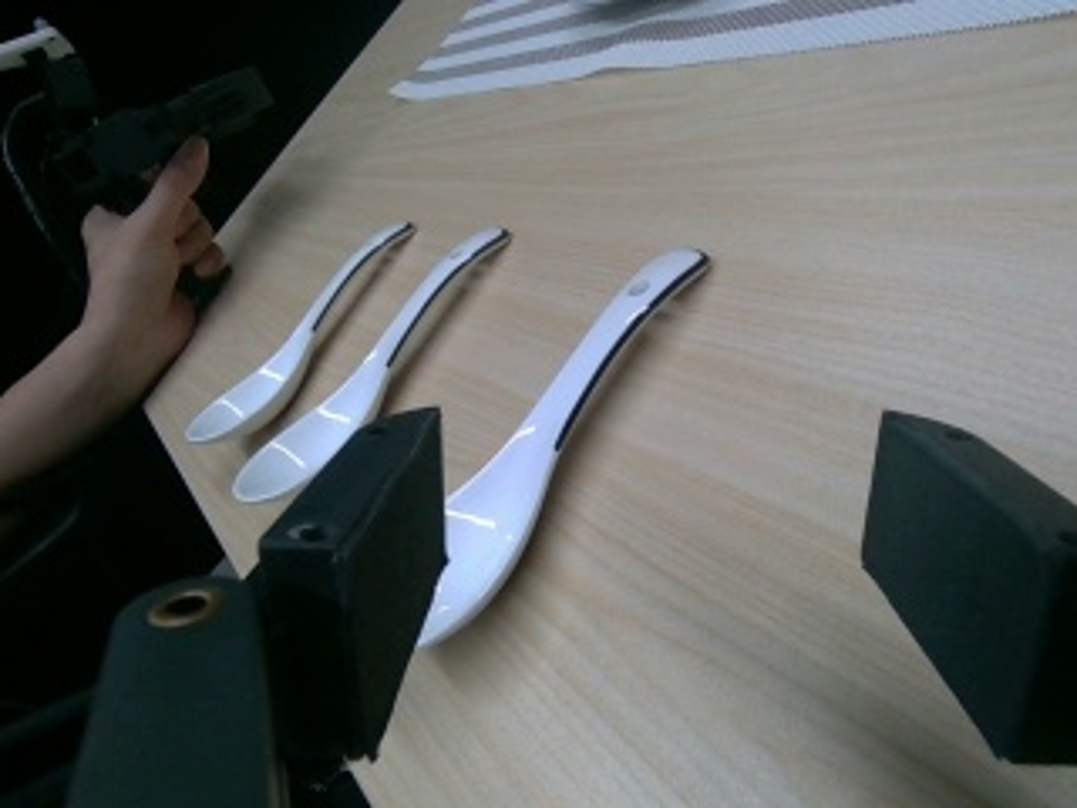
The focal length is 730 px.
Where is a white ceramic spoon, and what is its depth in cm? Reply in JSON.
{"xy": [301, 449], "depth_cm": 25.6}
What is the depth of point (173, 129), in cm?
41.1
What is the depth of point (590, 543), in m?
0.174
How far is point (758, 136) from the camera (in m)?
0.218
